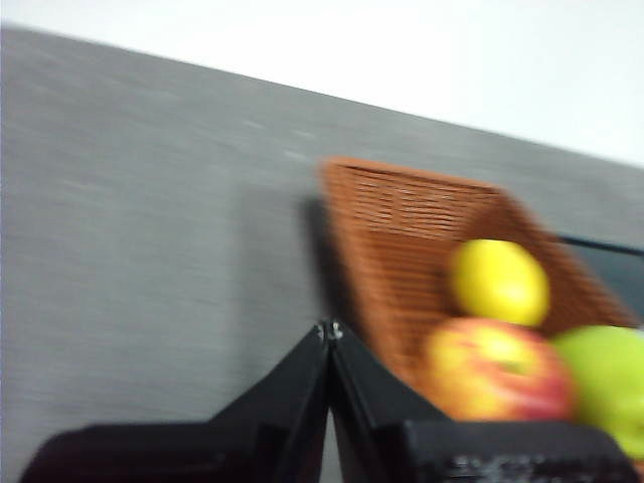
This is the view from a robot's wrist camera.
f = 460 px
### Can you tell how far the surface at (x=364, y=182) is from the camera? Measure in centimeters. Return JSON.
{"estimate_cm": 40}

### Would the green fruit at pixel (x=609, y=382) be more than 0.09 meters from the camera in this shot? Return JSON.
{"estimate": true}

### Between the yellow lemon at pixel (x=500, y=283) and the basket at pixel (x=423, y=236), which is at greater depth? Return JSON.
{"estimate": "basket"}

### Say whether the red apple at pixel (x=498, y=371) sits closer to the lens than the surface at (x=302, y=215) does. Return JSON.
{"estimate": true}

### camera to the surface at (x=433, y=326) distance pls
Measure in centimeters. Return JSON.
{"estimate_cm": 32}

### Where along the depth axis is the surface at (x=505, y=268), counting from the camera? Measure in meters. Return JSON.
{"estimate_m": 0.31}

